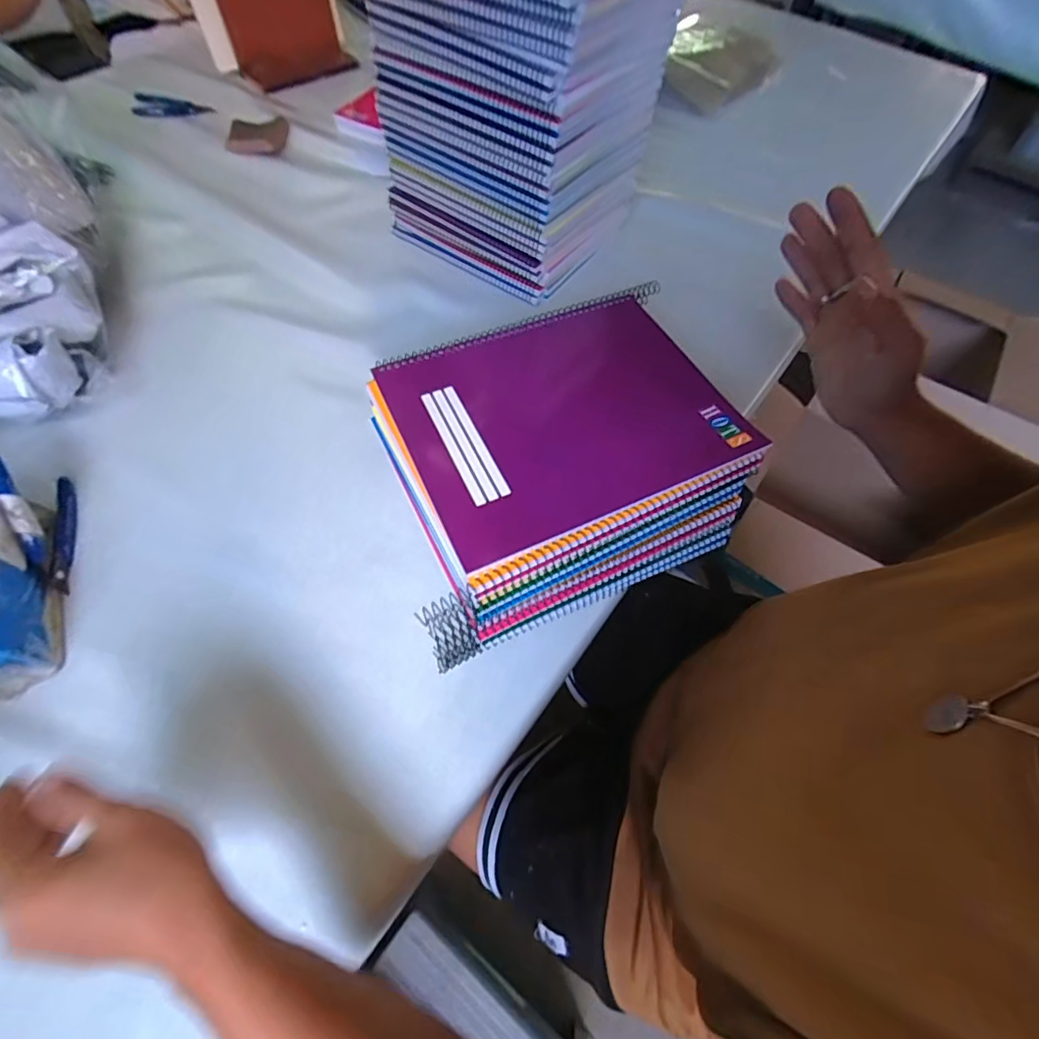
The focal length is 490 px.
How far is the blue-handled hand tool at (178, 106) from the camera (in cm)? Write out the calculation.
Opposite edges: (135, 104), (213, 112)
Actual span across the view ≈ 13.0 cm
Span in pixels = √((213 − 135)² + (112 − 104)²) = 78 px
Depth = focal length × actual span ÷ span in pixels = 490 × 13.0 ÷ 78 = 81.7 cm
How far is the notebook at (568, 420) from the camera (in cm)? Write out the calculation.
Opposite edges: (419, 491), (702, 372)
Actual span across the view ≈ 24.1 cm
Span in pixels = √((702 − 419)² + (491 − 372)²) = 307 px
Depth = focal length × actual span ÷ span in pixels = 490 × 24.1 ÷ 307 = 38.5 cm
